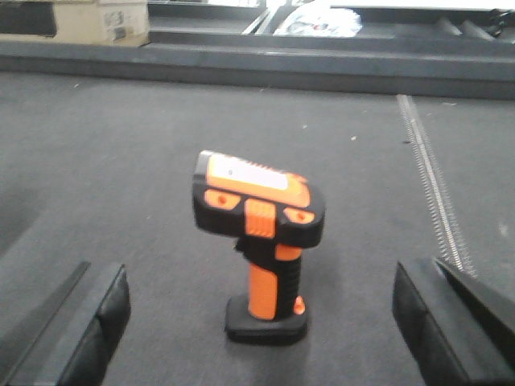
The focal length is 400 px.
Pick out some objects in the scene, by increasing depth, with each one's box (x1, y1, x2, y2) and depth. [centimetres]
- orange black handheld tool: [192, 150, 325, 343]; 27.9 cm
- cardboard box: [0, 0, 150, 46]; 94.0 cm
- clear plastic bag: [274, 0, 362, 38]; 153.9 cm

